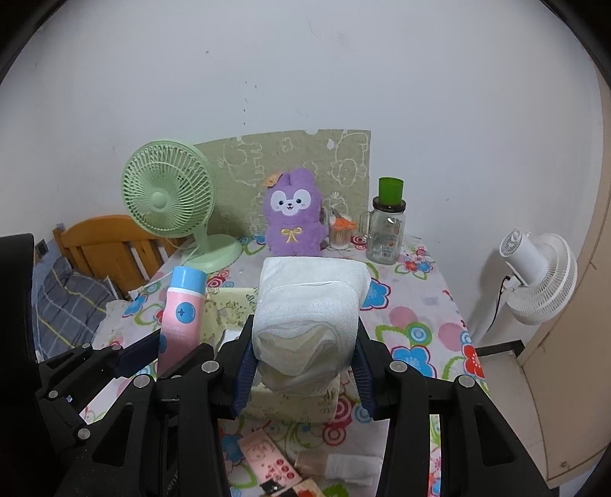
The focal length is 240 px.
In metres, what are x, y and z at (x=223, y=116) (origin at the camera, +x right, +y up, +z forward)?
(-0.200, 0.365, 0.484)

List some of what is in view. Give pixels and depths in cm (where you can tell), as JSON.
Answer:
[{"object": "white fan", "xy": [539, 272]}, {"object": "white soft plastic-wrapped tissue pack", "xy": [309, 310], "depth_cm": 9.8}, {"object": "flowery tablecloth", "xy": [416, 325], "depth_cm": 36.3}, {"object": "small clear pack", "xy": [336, 465]}]

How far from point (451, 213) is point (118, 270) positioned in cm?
125.6

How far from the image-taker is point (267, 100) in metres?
0.46

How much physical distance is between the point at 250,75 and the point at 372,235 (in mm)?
480

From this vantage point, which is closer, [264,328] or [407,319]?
[264,328]

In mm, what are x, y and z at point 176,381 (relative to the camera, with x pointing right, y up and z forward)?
(-47, -44, 69)

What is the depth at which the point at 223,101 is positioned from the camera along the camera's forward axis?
46.0cm

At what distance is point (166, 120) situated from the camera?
484 mm

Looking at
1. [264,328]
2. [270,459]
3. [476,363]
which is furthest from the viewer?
[476,363]

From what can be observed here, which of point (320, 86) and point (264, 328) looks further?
point (320, 86)

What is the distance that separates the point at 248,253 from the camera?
0.59m

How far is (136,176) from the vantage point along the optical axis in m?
0.35

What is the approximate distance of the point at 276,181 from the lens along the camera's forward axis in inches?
20.84

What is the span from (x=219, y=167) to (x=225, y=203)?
0.10 metres

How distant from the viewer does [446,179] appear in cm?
51.2

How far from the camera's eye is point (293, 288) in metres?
0.12

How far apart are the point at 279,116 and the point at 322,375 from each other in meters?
0.56
